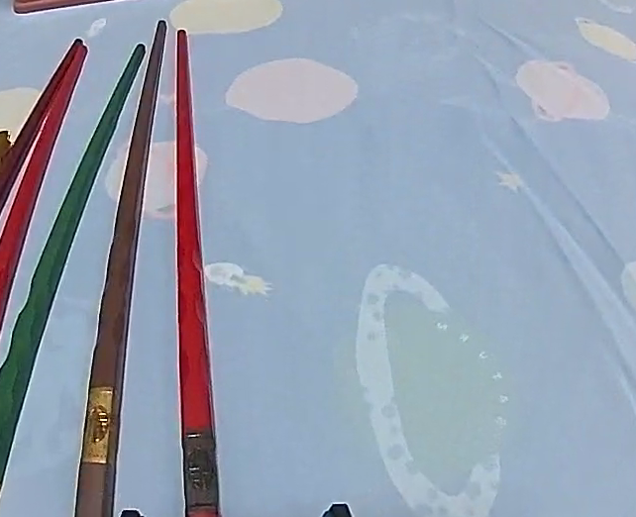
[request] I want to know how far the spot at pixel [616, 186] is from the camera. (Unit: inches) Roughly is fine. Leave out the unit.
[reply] 8
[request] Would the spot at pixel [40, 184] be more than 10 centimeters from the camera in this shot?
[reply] Yep
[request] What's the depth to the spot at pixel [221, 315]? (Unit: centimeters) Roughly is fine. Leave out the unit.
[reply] 16
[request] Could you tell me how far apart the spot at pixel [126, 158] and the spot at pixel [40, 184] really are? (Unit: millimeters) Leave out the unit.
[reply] 31
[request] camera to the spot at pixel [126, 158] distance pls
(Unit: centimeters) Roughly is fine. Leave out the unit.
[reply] 20
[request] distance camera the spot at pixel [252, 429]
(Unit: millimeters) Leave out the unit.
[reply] 136
